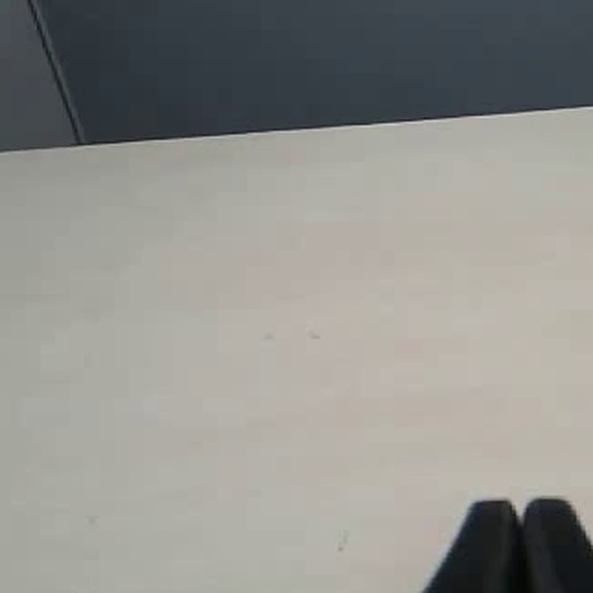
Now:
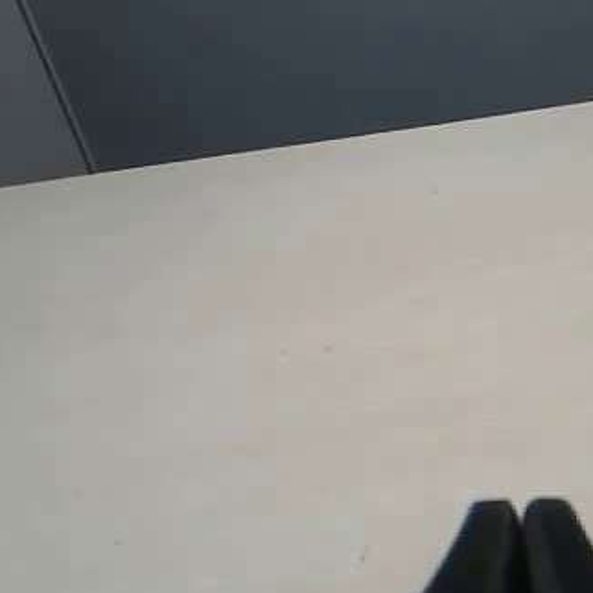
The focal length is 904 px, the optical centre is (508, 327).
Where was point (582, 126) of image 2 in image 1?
[581, 131]
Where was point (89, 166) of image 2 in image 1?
[78, 137]
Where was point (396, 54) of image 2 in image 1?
[398, 47]
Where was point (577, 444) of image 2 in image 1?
[562, 448]
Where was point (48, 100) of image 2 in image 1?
[43, 70]
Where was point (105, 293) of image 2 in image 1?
[94, 269]
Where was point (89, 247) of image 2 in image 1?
[79, 221]
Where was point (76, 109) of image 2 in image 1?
[71, 81]
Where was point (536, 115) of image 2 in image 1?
[536, 117]
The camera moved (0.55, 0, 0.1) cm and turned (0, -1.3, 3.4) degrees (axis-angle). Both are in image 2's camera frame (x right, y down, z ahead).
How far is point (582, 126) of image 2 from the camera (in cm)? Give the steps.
Match in image 1: (581, 131)
Lens distortion: small
With the camera's turn undone = (581, 131) rotated by (0, 1.3, -3.4) degrees = (590, 126)
Shift in x = 590 - 582 = 8 px, too small to triangulate
Estimated depth: about 64.3 cm
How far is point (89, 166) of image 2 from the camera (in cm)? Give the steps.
Match in image 1: (78, 137)
Lens distortion: small
With the camera's turn undone = (78, 137) rotated by (0, 1.3, -3.4) degrees = (93, 164)
Shift in x = 93 - 89 = 4 px, too small to triangulate
Estimated depth: about 89.7 cm
